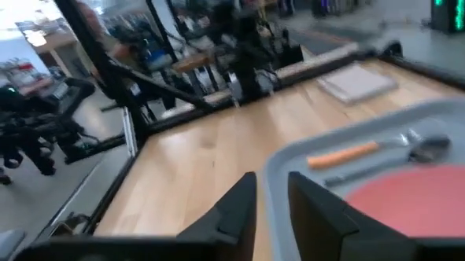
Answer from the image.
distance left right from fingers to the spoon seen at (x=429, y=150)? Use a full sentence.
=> Seen from the wrist camera, the spoon seen at (x=429, y=150) is offset from the fingertips by 22.7 centimeters right.
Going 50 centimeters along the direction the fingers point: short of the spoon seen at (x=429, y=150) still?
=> no
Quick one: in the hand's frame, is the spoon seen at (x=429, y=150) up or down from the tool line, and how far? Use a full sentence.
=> The gripper's vertical error to the spoon seen at (x=429, y=150), expressed in its own frame, is 7.5 centimeters down.
